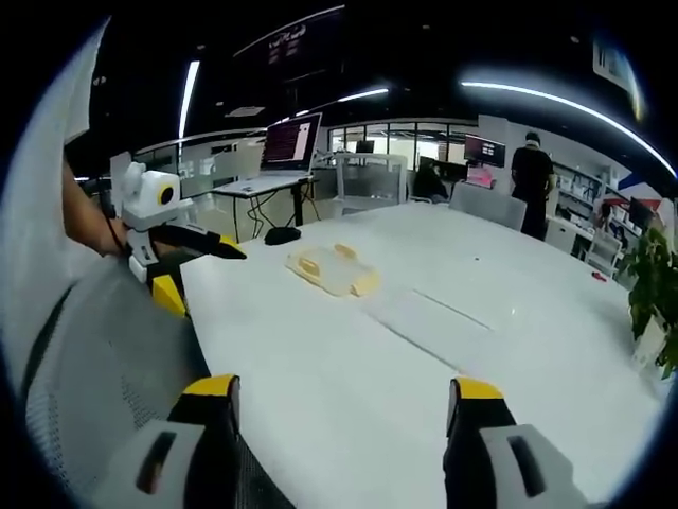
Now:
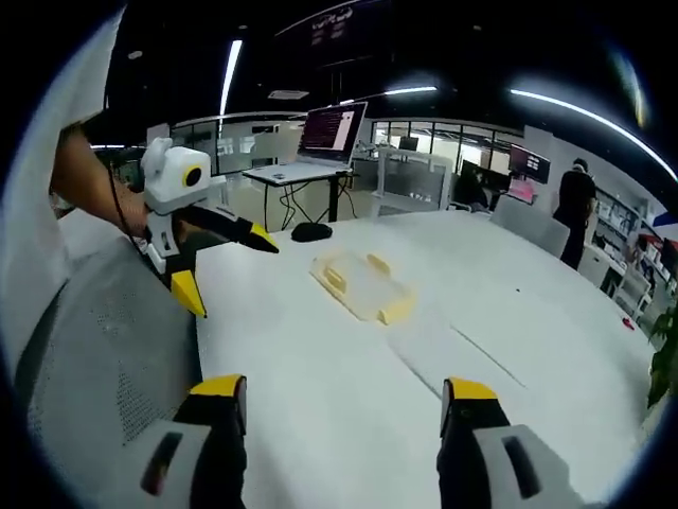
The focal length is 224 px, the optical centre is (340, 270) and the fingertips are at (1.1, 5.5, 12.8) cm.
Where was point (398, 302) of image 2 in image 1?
[367, 278]
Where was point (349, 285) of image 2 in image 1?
[321, 270]
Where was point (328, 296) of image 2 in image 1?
[304, 282]
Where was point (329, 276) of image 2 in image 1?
[304, 264]
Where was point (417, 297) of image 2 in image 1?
[385, 274]
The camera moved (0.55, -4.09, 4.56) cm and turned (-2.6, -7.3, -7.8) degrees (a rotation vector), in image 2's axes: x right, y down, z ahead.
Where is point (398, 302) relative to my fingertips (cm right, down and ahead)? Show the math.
In image 1: (367, 278)
Lens distortion: small
Without the rotation = (367, 278) rotated by (2.6, 7.3, 7.8) degrees = (396, 274)
Parallax in y = 274 − 302 = -28 px
Pixels from centre = 274 − 270 = 4 px
Depth = (focal length × move down − pixels from centre × move ahead) / parallax = (224 × (-4.09) − 4 × 4.56) / (-28) = (-916.16 − 18.24) / (-28) = -934.4 / (-28) = 33.4 cm
Right of the camera ≈ 9.0 cm
Down from the camera ≈ 4.9 cm
Offset = (right, down, depth) − fingertips = (9.0, 4.9, 33.4) − (1.1, 5.5, 12.8) = (7.9, -0.6, 20.6) cm
Between the fingers? no
